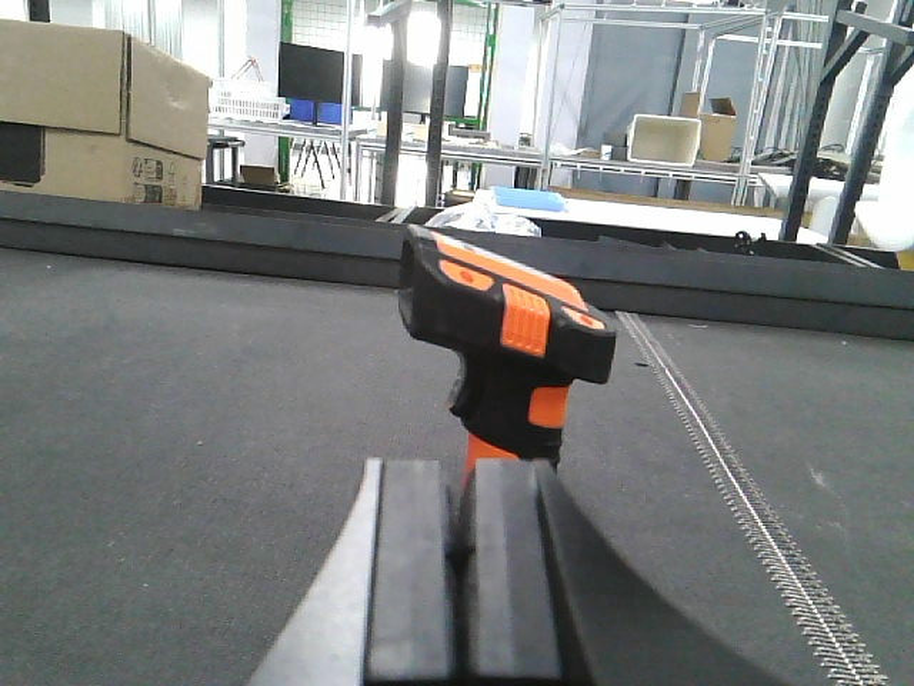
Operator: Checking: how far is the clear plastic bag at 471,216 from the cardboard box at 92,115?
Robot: Close to 93 centimetres.
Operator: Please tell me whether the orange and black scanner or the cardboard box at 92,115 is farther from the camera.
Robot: The cardboard box is more distant.
